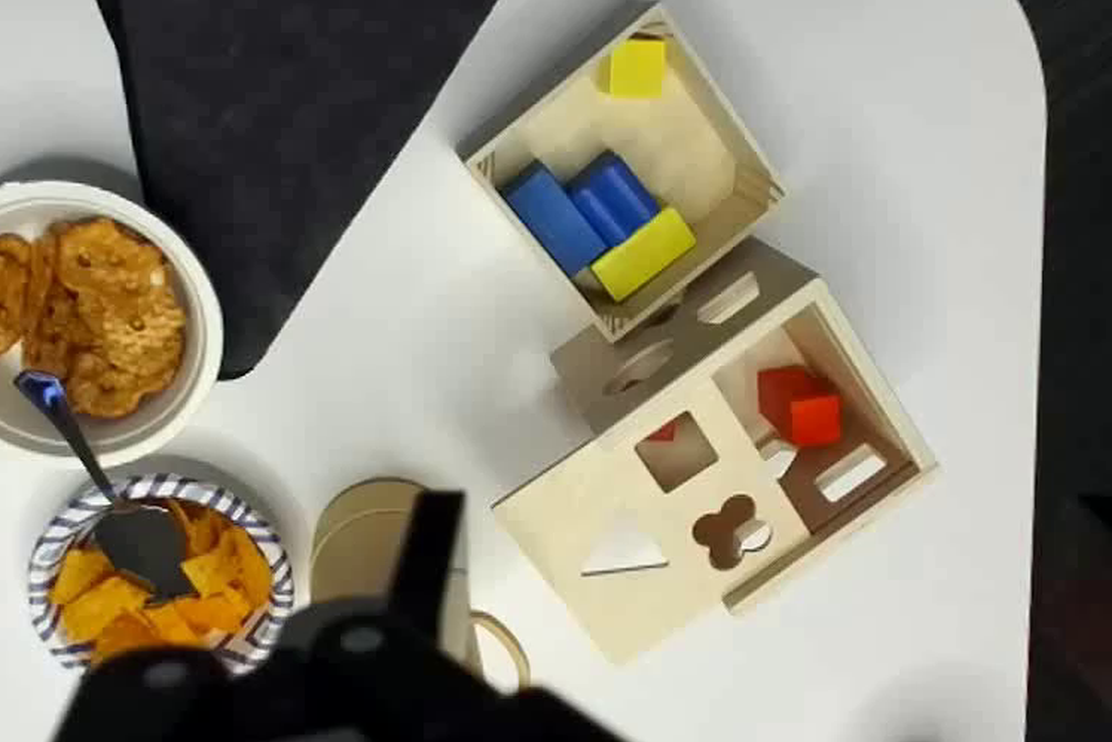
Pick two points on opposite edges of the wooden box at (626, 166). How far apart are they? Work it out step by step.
Physical size ≈ 13.5 cm
Opposite edges: (561, 82), (706, 269)
Size in the image = √((706 - 561)² + (269 - 82)²) = 237 px
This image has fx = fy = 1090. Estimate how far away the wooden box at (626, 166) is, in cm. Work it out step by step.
Depth = focal length × physical size / size in the image = 1090 × 13.5 / 237 = 62.1 cm
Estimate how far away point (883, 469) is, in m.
0.604
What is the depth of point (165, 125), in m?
0.588
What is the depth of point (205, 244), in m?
0.608
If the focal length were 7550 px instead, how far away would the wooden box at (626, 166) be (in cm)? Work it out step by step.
Depth = focal length × physical size / size in the image = 7550 × 13.5 / 237 = 430.1 cm
